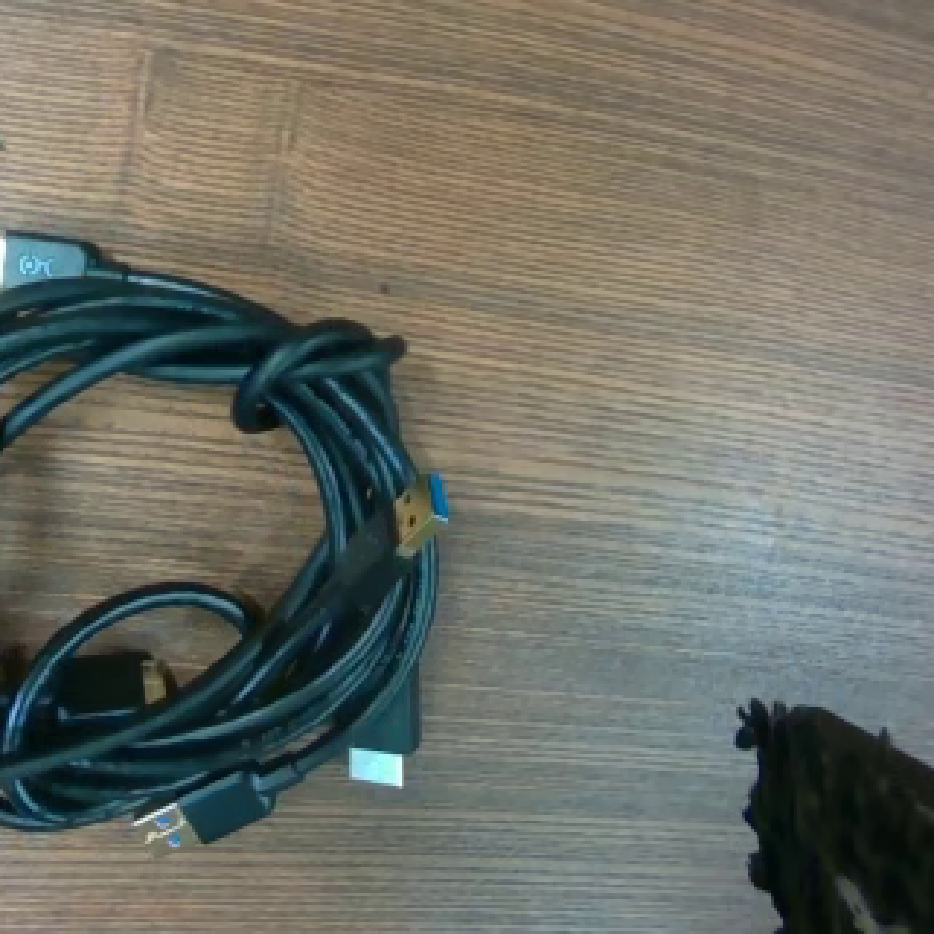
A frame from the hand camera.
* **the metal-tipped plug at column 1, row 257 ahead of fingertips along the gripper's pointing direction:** 145 millimeters
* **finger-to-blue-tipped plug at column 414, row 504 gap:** 115 millimeters
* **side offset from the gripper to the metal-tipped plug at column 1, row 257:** Left 78 millimeters
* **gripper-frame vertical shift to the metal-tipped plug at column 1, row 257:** Up 7 millimeters
